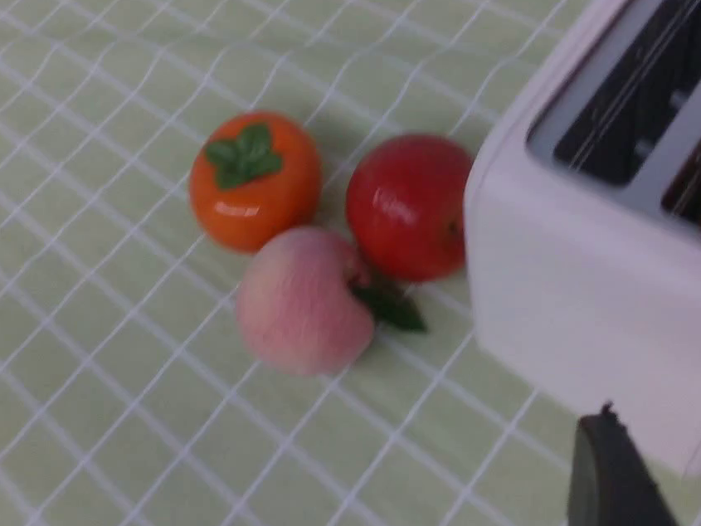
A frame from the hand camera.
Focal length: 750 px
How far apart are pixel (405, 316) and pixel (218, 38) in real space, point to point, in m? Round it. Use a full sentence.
The distance of pixel (405, 316) from pixel (218, 38) is about 0.31 meters.
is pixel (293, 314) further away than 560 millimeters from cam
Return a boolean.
false
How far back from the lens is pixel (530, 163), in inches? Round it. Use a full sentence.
Measured from the camera, pixel (530, 163) is 11 inches away.
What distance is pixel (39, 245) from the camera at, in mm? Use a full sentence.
Pixel (39, 245) appears at a camera distance of 566 millimeters.
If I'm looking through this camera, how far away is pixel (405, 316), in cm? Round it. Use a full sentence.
Pixel (405, 316) appears at a camera distance of 44 centimeters.
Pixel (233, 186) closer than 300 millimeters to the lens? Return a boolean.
false
